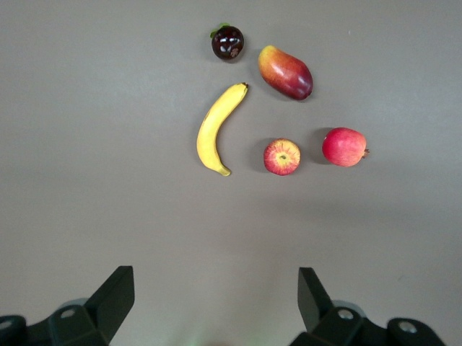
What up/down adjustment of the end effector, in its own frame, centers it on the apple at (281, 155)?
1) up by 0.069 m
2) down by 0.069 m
1) up by 0.069 m

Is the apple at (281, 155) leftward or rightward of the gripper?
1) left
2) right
2) right

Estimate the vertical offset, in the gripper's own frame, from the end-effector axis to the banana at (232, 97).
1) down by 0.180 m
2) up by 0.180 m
2) up by 0.180 m

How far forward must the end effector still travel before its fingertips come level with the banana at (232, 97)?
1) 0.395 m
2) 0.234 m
1) 0.395 m

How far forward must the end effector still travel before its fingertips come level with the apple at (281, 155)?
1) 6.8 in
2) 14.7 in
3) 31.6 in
2) 14.7 in

